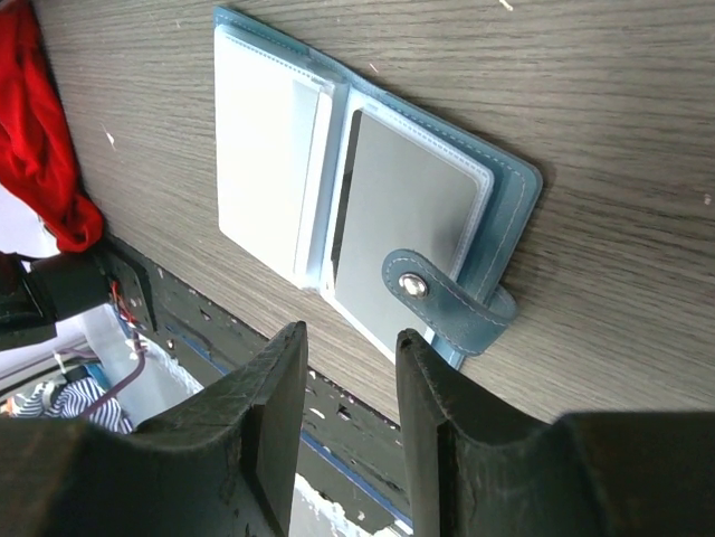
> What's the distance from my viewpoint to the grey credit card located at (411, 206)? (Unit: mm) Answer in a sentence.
From the viewpoint of this photo, the grey credit card located at (411, 206) is 159 mm away.
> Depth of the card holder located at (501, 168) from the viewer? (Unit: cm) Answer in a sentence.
The camera sees the card holder located at (501, 168) at a depth of 13.4 cm.
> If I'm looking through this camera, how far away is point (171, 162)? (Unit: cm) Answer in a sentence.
Point (171, 162) appears at a camera distance of 30.7 cm.
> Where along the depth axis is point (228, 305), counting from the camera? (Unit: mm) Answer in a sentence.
Point (228, 305) appears at a camera distance of 325 mm.
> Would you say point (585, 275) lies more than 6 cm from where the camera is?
yes
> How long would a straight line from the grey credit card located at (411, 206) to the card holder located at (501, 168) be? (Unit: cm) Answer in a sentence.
The direct distance between the grey credit card located at (411, 206) and the card holder located at (501, 168) works out to 3.4 cm.
